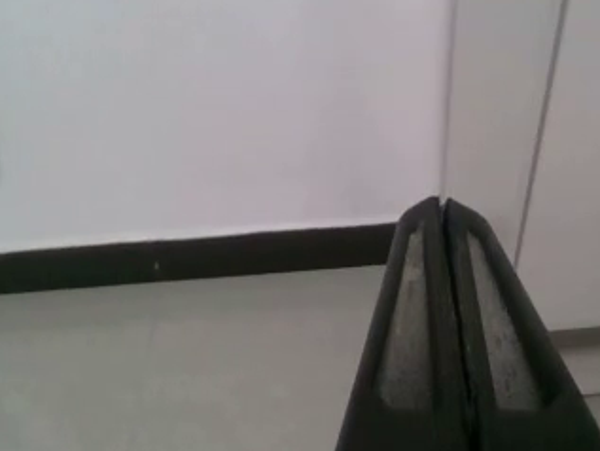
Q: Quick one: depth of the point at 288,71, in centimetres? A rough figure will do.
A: 67 cm
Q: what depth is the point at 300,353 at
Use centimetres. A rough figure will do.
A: 74 cm
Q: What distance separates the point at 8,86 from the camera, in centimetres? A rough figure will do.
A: 68 cm
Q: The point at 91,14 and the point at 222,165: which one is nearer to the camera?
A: the point at 91,14
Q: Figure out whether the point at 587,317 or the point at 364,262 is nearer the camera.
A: the point at 587,317
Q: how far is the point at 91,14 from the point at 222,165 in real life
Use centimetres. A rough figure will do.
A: 20 cm
